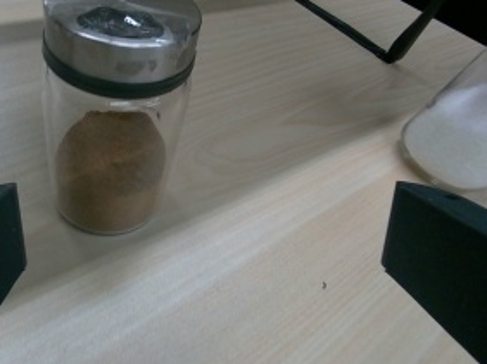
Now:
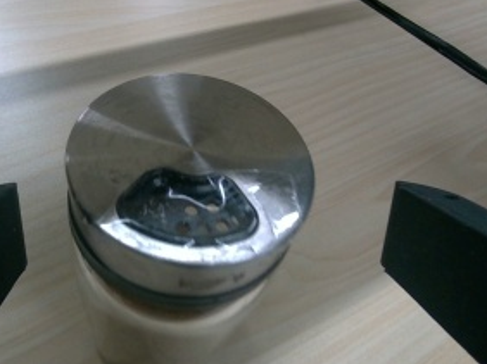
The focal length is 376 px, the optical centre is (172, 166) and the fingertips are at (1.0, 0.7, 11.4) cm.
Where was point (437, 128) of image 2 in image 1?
[332, 79]
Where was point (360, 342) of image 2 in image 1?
[266, 211]
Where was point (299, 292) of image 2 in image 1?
[220, 180]
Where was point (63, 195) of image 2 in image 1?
[31, 115]
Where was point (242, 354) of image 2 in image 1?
[176, 218]
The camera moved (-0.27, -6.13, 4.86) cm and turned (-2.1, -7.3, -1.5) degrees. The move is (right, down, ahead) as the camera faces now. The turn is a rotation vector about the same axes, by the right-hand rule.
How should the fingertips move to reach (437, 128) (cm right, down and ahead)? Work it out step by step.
Same point in image 1: (332, 79)
Lens distortion: small
Without the rotation = (332, 79) rotated by (2.1, 7.3, 1.5) degrees = (397, 63)
Parallax in y = 63 − 128 = -65 px
Pixels from centre = 63 − 166 = -103 px
Depth = (focal length × move down − pixels from centre × move ahead) / parallax = (376 × (-6.13) − (-103) × 4.86) / (-65) = (-2304.88 − (-500.58)) / (-65) = -1804.3 / (-65) = 27.8 cm
Right of the camera ≈ 19.8 cm
Down from the camera ≈ -2.8 cm
From the fingertips = (right, down, depth) − fingertips = (19.8, -2.8, 27.8) − (1.0, 0.7, 11.4) = (18.8, -3.5, 16.4) cm
Between the fingers? no
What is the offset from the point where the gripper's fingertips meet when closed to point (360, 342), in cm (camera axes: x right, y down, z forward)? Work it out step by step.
Same point in image 1: (266, 211)
Lens distortion: small
Without the rotation = (266, 211) rotated by (2.1, 7.3, 1.5) degrees = (317, 202)
Parallax in y = 202 − 342 = -140 px
Pixels from centre = 202 − 166 = 36 px
Depth = (focal length × move down − pixels from centre × move ahead) / parallax = (376 × (-6.13) − 36 × 4.86) / (-140) = (-2304.88 − 174.96) / (-140) = -2479.84 / (-140) = 17.7 cm
Right of the camera = (x − centre x) × depth / focal length = (360 − 172) × 17.7 / 376 = 8.8 cm
Down from the camera = (y − centre y) × depth / focal length = (342 − 166) × 17.7 / 376 = 8.3 cm
From the fingertips = (right, down, depth) − fingertips = (8.8, 8.3, 17.7) − (1.0, 0.7, 11.4) = (7.8, 7.6, 6.3) cm
Between the fingers? no
